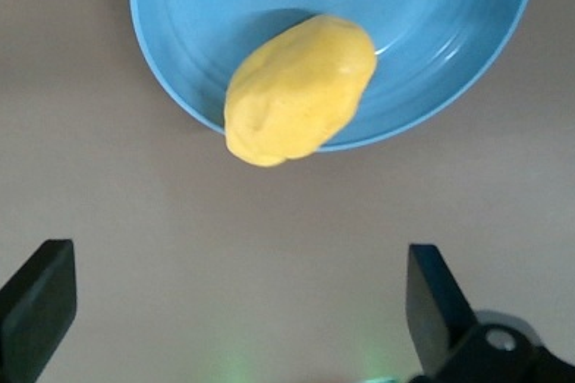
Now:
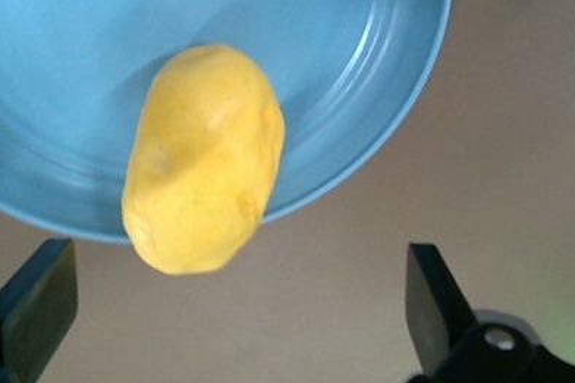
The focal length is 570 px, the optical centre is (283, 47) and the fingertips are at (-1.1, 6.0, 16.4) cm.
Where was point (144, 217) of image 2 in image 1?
[264, 108]
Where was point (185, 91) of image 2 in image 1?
[341, 43]
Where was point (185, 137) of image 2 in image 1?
[327, 70]
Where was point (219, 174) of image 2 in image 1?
[332, 104]
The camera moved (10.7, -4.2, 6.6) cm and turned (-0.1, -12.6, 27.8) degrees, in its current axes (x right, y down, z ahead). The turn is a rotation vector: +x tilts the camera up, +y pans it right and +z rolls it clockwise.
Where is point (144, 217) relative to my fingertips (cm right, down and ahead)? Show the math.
Match in image 1: (264, 108)
Lens distortion: small
With the camera's turn undone = (264, 108) rotated by (0.1, 12.6, -27.8) degrees = (417, 80)
Shift in x = 417 − 144 = 273 px
Pixels from centre = 417 − 283 = 134 px
Depth = (focal length × move right − pixels from centre × move ahead) / shift = (570 × 10.7 − 134 × 6.6) / 273 = (6099 − 884.4) / 273 = 5214.6 / 273 = 19.1 cm
Right of the camera = (x − centre x) × depth / focal length = (144 − 283) × 19.1 / 570 = -4.7 cm
Down from the camera = (y − centre y) × depth / focal length = (217 − 47) × 19.1 / 570 = 5.7 cm
Offset = (right, down, depth) − fingertips = (-4.7, 5.7, 19.1) − (-1.1, 6.0, 16.4) = (-3.6, -0.3, 2.7) cm
Would the fingertips close on that exact spot? no
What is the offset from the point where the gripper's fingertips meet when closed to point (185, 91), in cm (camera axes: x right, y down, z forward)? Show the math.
Match in image 1: (341, 43)
Lens distortion: small
With the camera's turn undone = (341, 43) rotated by (0.1, 12.6, -27.8) degrees = (458, -17)
Shift in x = 458 − 185 = 273 px
Pixels from centre = 458 − 283 = 175 px
Depth = (focal length × move right − pixels from centre × move ahead) / shift = (570 × 10.7 − 175 × 6.6) / 273 = (6099 − 1155) / 273 = 4944 / 273 = 18.1 cm
Right of the camera = (x − centre x) × depth / focal length = (185 − 283) × 18.1 / 570 = -3.1 cm
Down from the camera = (y − centre y) × depth / focal length = (91 − 47) × 18.1 / 570 = 1.4 cm
Offset = (right, down, depth) − fingertips = (-3.1, 1.4, 18.1) − (-1.1, 6.0, 16.4) = (-2.0, -4.6, 1.7) cm
Would the fingertips close on that exact spot? no
